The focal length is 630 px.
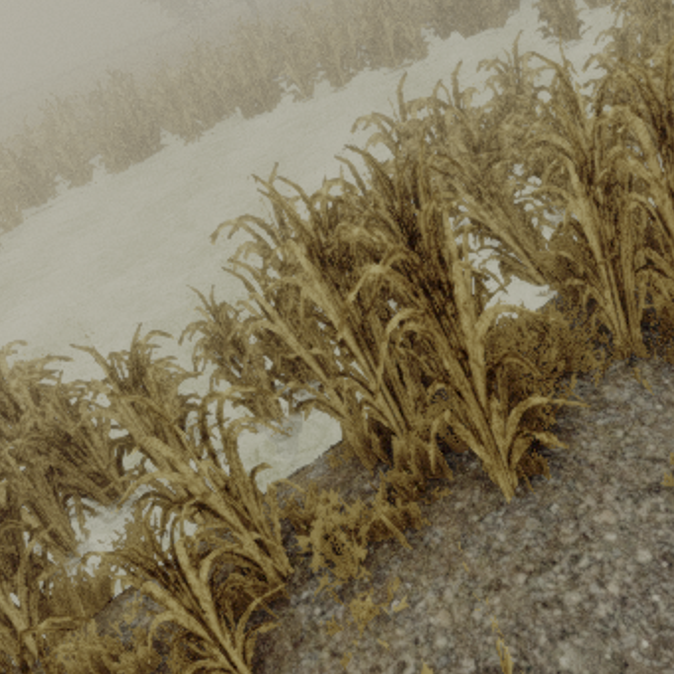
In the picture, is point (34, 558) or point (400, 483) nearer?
point (400, 483)

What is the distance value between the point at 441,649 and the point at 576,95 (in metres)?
3.56

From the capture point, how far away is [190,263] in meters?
10.4

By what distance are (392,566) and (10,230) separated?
13463 millimetres

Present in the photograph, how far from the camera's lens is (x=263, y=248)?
621cm

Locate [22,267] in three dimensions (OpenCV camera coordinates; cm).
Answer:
(-648, -152, 1319)

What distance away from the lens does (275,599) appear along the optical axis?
3.85m

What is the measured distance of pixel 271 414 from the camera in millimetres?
5293

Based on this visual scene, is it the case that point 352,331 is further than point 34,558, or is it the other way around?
point 34,558

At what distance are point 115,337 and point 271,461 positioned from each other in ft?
14.0

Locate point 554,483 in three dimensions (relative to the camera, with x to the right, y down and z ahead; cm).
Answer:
(125, 80, 373)

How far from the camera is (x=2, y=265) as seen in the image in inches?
526

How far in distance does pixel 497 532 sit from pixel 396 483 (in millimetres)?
635

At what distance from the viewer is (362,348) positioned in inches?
160

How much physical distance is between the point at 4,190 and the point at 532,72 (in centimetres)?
1151

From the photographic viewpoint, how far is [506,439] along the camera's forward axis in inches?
137

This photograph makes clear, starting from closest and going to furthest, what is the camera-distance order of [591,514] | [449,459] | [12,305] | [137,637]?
[591,514], [137,637], [449,459], [12,305]

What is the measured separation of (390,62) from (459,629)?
1326 centimetres

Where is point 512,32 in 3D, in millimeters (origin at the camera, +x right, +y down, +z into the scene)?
(4149, -7180, 13867)

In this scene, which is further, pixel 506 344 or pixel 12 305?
pixel 12 305

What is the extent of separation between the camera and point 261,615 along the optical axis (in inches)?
150

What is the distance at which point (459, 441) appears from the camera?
4.10 m

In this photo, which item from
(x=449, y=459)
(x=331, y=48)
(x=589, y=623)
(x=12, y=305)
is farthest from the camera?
(x=331, y=48)
